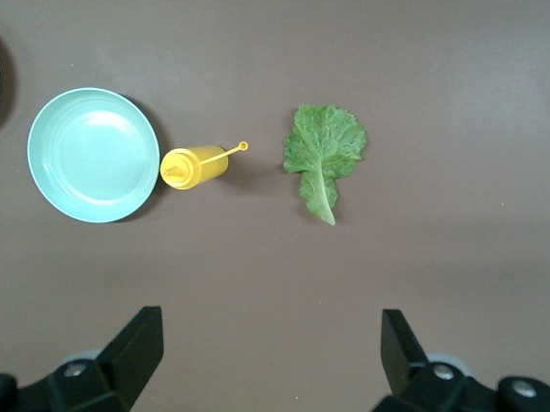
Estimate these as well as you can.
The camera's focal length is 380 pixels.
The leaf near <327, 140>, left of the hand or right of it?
Right.
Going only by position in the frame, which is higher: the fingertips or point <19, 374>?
The fingertips.
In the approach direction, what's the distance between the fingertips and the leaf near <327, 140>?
0.384 metres.
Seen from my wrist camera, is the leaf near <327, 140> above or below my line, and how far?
Up: 0.074 metres.
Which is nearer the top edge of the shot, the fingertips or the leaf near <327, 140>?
The leaf near <327, 140>.
